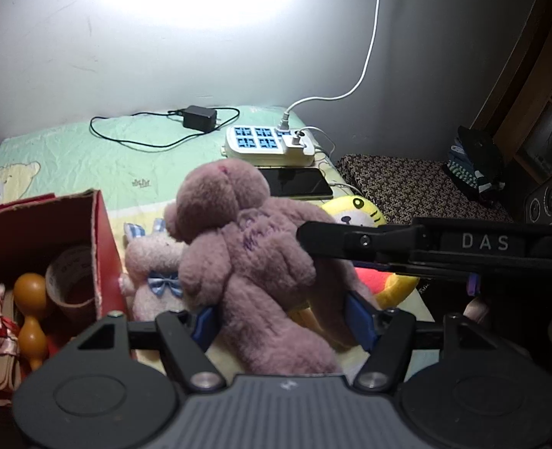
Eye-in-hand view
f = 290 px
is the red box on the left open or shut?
it's open

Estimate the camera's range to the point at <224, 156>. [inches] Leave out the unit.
20.5

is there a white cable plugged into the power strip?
yes, a white cable runs down into the power strip.

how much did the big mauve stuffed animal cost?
can't tell from the photo

